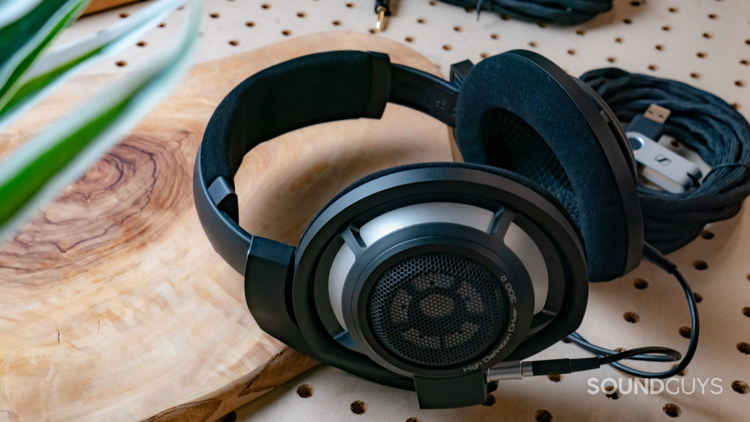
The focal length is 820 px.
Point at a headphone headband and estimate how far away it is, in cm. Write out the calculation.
Pixel: (292, 112)
Edge pixels: (195, 188), (397, 64)
Apparent size = √((397 − 195)² + (188 − 64)²) = 237 px
Physical size ≈ 11.9 cm
Distance = focal length × physical size ÷ apparent size = 820 × 11.9 ÷ 237 = 41.2 cm
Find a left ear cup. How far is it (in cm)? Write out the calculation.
Pixel: (441, 269)
Edge pixels: (295, 275), (583, 260)
Apparent size = √((583 − 295)² + (275 − 260)²) = 288 px
Physical size ≈ 10.7 cm
Distance = focal length × physical size ÷ apparent size = 820 × 10.7 ÷ 288 = 30.5 cm
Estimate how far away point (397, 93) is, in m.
0.442
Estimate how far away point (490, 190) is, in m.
0.297
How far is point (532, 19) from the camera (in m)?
0.548
